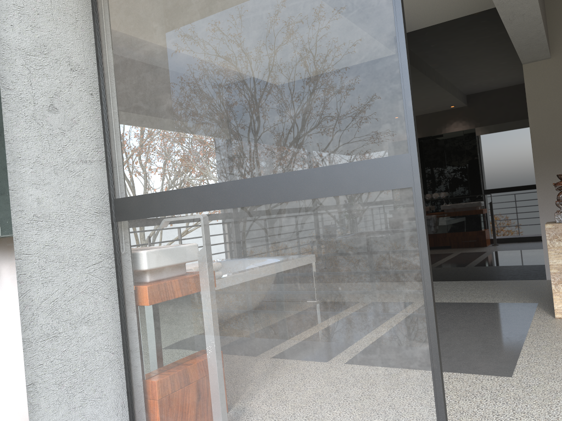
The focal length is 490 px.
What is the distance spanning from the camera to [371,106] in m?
3.37

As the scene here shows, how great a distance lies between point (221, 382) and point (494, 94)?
4.45 meters

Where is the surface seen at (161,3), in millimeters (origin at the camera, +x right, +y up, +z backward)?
(-1027, 1738, -4170)

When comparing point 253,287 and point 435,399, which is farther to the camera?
point 435,399

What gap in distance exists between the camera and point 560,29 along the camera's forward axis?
5.02 meters

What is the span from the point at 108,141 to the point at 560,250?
3197 mm

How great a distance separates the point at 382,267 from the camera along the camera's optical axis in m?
1.65

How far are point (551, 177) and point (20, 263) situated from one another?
5107mm

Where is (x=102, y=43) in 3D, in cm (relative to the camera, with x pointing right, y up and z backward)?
(-142, 129, -387)

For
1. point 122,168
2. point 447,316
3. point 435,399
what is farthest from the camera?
point 447,316

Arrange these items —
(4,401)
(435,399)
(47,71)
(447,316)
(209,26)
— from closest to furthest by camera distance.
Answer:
1. (435,399)
2. (47,71)
3. (4,401)
4. (209,26)
5. (447,316)

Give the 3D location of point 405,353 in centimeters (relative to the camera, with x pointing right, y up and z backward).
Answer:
(68, -81, -264)

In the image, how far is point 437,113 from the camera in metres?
5.69

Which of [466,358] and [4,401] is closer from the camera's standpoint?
[4,401]

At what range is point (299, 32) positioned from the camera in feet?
12.6

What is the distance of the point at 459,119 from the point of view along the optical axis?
18.3 ft

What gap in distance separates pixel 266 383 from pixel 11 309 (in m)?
1.40

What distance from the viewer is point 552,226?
11.7 feet

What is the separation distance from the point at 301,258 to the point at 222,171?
16.5ft

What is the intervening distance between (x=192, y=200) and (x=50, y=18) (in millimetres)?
888

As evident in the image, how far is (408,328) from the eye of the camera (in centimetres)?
254

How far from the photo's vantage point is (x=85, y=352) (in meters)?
1.83

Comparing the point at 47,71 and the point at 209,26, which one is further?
the point at 209,26
